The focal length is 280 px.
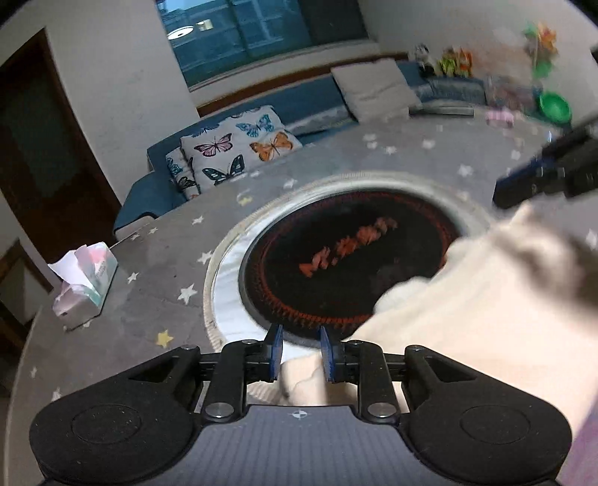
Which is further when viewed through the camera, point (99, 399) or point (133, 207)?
point (133, 207)

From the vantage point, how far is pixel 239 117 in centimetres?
144.8

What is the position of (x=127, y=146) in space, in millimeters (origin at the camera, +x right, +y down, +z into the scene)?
(-1168, -782, 1487)

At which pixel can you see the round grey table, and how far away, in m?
[169, 261], 0.353 m

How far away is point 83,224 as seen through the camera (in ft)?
5.47

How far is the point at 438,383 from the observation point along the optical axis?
67mm

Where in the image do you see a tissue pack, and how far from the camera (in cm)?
(85,276), 30.1 cm

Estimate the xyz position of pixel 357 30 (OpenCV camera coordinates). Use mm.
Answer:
(611, -2527, 2194)

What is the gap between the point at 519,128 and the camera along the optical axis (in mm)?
395

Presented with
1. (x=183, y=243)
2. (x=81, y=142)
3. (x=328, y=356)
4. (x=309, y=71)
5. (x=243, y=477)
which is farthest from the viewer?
(x=309, y=71)

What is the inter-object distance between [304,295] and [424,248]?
0.396 ft

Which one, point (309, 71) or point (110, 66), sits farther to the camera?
point (309, 71)

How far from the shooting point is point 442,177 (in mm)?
321

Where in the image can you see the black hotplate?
(337, 261)

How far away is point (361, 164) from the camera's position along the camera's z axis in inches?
16.08

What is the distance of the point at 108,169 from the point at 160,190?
662mm

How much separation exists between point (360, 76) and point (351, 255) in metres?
1.96

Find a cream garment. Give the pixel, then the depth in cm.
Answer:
(485, 318), 14.6 cm

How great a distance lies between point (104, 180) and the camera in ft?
4.98

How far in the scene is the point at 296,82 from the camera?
191.8 centimetres

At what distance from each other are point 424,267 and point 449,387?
0.18m
